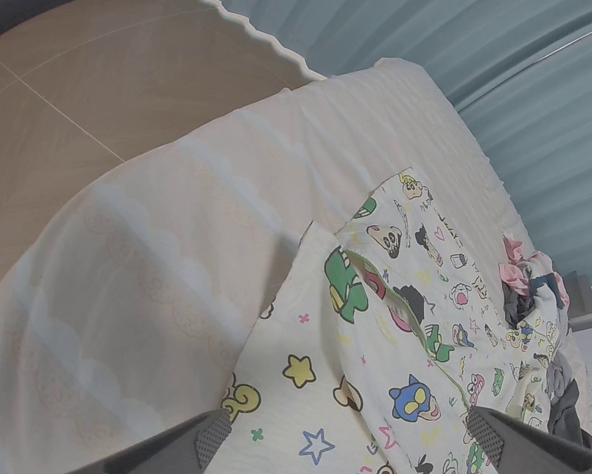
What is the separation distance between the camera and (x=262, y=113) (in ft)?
0.856

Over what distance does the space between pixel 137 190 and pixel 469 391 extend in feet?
1.228

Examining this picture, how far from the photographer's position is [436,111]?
2.205ft

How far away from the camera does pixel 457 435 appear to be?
17.8 centimetres

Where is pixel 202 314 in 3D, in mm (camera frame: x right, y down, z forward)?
(-56, 43, 142)

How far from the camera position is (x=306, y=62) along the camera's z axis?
1225 mm

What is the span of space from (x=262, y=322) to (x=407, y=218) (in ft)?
0.769

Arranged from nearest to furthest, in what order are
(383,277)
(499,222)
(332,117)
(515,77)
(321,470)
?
(321,470) < (383,277) < (332,117) < (499,222) < (515,77)

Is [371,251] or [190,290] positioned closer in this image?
[190,290]

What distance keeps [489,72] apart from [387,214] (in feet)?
3.732

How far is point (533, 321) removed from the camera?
344 millimetres

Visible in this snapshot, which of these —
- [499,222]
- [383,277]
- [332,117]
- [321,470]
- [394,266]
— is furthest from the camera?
[499,222]

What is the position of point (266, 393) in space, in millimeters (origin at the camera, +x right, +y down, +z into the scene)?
(-21, 91, 133)

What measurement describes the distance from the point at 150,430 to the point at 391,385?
166 millimetres

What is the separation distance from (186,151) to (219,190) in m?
0.045

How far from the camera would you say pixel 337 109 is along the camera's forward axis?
340 millimetres

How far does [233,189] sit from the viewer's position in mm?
196

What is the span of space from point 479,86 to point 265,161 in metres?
1.211

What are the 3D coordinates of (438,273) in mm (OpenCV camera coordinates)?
(182, 43, 289)

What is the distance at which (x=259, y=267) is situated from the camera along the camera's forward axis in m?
0.175

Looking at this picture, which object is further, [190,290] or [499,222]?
[499,222]

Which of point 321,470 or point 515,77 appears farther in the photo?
point 515,77

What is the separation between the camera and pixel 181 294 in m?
0.142
